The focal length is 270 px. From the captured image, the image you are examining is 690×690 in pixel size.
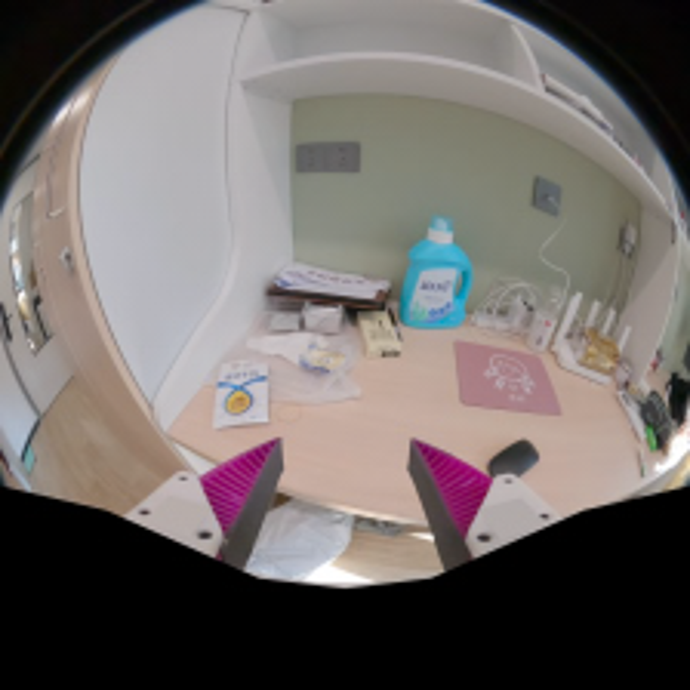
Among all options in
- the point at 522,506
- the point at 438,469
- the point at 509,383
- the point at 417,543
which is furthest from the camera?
the point at 417,543

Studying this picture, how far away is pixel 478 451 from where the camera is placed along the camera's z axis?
37.8 centimetres

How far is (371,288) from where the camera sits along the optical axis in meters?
0.672

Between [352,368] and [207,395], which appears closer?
[207,395]

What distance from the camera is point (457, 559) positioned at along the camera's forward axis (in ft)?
0.202

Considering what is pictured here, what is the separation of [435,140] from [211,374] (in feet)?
2.458

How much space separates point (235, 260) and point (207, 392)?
0.280m

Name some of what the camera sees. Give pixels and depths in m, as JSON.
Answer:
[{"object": "small yellow-printed card", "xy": [241, 395], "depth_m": 0.445}, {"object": "blue-and-white jug", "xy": [438, 278], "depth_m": 0.582}, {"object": "mouse", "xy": [512, 457], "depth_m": 0.337}, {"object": "light wooden desk", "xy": [355, 417], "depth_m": 0.440}]

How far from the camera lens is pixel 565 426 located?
0.395 metres

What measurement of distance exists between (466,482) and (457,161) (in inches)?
27.37

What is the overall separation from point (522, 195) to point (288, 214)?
647 mm

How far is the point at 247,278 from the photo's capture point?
22.87 inches

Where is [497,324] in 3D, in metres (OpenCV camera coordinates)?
(0.416, -0.052, 0.654)

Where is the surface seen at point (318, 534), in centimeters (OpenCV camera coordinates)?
(-7.9, 56.4, 64.9)

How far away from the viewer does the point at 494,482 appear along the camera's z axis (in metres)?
0.091

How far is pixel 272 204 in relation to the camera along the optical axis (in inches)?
23.57

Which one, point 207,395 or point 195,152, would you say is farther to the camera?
point 207,395

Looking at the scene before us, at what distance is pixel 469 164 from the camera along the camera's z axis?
50.5 cm
